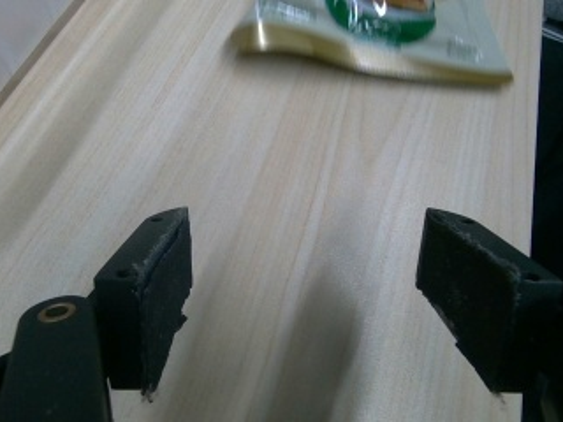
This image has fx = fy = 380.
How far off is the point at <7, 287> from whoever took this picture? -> 11.0 cm
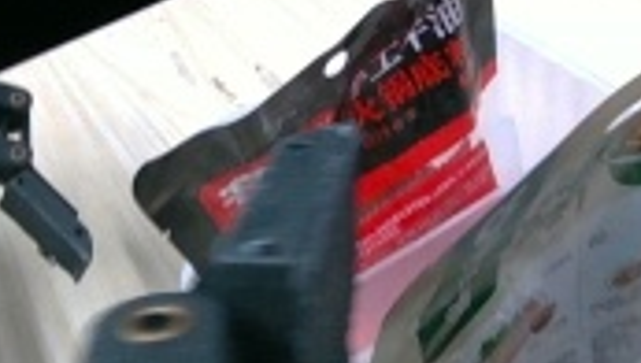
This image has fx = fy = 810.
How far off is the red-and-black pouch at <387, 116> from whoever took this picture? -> 23.5 cm
